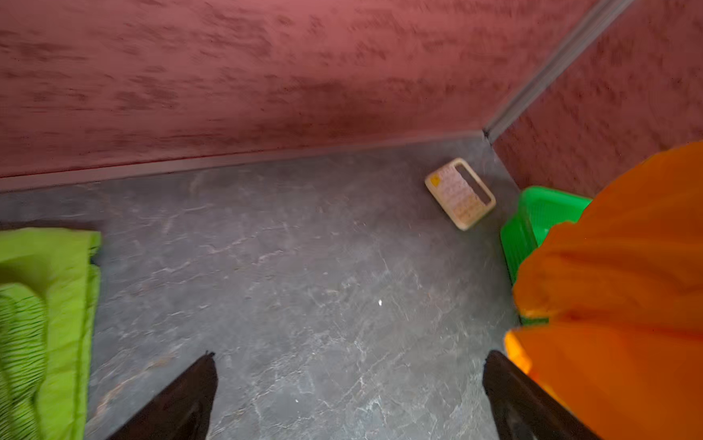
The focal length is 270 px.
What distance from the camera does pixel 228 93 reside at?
1.243 ft

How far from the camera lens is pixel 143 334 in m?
0.331

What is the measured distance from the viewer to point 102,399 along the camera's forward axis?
29.9cm

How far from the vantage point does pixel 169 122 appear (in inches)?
15.25

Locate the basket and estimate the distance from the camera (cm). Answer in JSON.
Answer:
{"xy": [526, 225], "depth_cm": 48.1}

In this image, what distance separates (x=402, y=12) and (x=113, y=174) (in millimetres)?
473

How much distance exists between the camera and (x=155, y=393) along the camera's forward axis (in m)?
0.312

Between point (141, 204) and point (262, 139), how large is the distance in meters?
0.207

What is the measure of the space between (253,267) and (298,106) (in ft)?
0.827

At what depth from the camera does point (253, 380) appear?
34.2 cm

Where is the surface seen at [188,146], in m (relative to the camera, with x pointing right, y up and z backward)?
(-0.268, 0.113, -0.440)

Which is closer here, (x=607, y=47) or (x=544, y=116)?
(x=607, y=47)

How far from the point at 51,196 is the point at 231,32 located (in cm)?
32.3

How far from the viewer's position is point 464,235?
1.776 ft

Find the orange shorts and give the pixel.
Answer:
(634,287)

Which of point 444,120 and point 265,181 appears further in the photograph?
point 444,120

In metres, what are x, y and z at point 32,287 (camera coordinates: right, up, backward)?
(-0.366, -0.072, -0.308)

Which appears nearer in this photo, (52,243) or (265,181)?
(52,243)

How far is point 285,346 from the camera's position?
0.369 m
